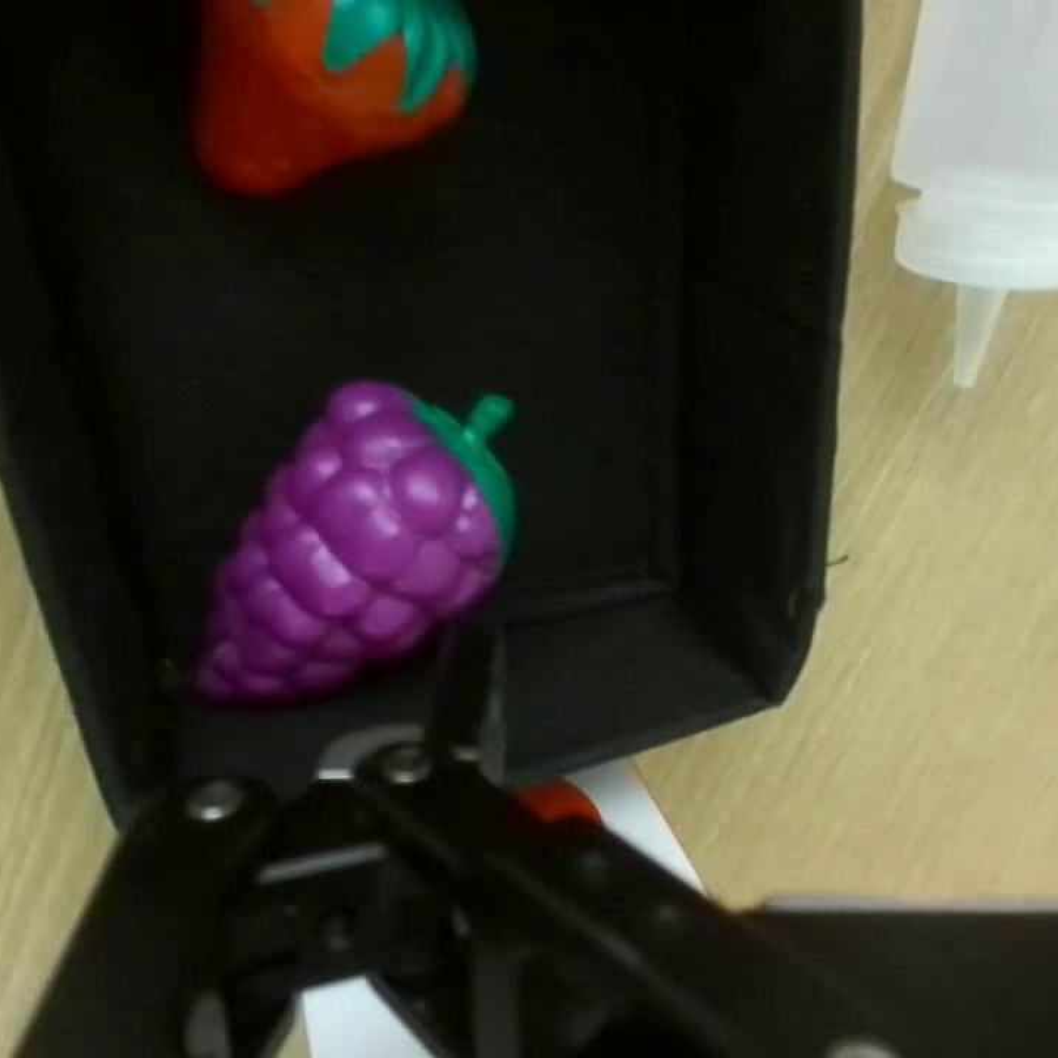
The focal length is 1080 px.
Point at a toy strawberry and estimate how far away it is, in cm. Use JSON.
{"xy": [337, 75], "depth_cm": 16.0}
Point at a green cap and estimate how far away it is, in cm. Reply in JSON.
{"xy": [466, 435], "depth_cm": 21.5}
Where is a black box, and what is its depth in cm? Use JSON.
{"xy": [584, 259], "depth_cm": 23.0}
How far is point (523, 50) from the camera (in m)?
0.21
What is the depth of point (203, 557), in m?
0.23
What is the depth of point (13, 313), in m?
0.17
